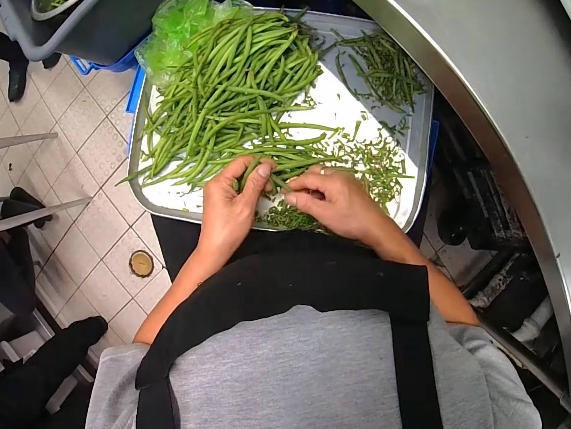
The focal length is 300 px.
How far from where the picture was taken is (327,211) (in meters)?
0.33

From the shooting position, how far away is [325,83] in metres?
0.43

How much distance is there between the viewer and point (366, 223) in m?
0.32

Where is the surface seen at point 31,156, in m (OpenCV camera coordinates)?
(-1.170, -0.302, 1.020)

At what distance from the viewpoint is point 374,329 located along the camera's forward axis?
0.669 feet

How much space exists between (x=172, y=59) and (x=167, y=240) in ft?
1.10

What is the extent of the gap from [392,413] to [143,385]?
19.0 centimetres

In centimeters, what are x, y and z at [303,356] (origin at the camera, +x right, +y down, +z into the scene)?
(1.3, 9.9, 19.5)

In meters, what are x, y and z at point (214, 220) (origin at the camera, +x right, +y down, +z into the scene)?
(-0.076, 0.006, 0.319)

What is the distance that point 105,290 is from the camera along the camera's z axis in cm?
107.3

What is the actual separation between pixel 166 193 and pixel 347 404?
401 mm

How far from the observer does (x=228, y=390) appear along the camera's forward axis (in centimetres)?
18.3

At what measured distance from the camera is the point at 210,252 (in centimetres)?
31.8

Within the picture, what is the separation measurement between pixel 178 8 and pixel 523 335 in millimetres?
1163

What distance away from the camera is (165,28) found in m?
0.40

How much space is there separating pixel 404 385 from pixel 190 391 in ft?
0.51

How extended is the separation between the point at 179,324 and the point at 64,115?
1.28 meters

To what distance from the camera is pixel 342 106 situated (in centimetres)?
43.6
